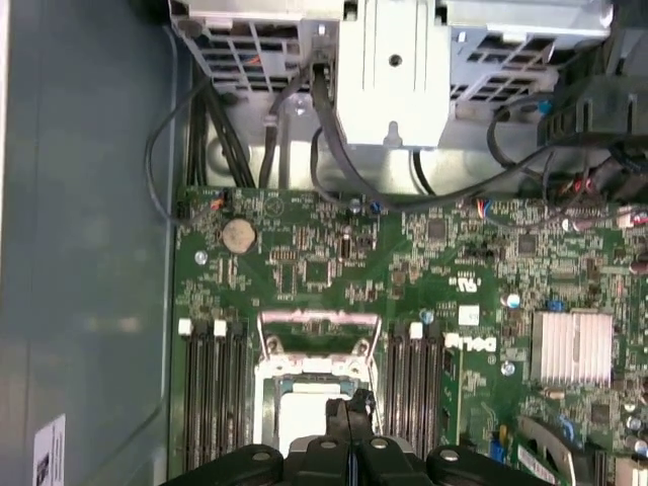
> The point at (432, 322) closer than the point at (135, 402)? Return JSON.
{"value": false}
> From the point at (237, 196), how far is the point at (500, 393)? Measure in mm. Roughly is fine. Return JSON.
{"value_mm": 208}
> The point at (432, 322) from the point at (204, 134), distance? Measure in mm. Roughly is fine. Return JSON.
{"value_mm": 191}
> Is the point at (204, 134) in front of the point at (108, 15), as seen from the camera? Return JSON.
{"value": false}
